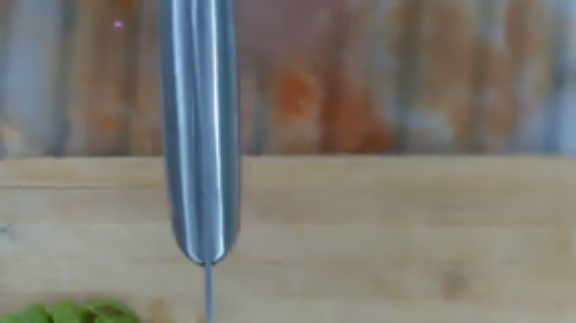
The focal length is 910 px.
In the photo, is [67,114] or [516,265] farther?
[67,114]

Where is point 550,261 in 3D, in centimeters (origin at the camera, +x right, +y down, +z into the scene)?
(13.9, 5.3, 49.3)

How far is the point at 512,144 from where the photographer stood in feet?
1.701

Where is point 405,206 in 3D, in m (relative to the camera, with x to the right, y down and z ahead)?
(0.064, 0.025, 0.502)

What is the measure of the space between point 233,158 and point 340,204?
335 mm

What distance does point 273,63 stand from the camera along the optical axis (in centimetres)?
53.5

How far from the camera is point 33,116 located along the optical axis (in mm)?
543

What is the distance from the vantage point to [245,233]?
508mm

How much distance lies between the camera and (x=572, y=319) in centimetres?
48.9

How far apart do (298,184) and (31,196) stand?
15.5 centimetres

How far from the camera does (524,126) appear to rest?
1.704 feet

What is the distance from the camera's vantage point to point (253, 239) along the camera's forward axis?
50.7cm

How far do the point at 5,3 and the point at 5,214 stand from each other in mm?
131

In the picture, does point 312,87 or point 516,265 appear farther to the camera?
point 312,87

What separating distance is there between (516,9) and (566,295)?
161 mm

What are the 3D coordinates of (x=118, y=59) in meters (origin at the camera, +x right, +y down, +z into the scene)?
(-0.101, -0.061, 0.542)

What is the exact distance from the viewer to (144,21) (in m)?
0.543

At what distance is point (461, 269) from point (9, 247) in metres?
0.256

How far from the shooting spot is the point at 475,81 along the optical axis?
52.4cm

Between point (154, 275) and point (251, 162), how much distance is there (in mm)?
84

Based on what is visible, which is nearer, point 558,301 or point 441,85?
point 558,301
